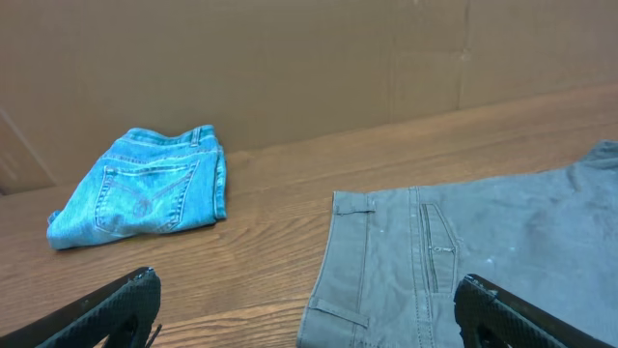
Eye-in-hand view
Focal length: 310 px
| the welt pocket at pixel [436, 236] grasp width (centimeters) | 3.5 |
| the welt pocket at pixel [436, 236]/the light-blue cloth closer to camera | welt pocket |
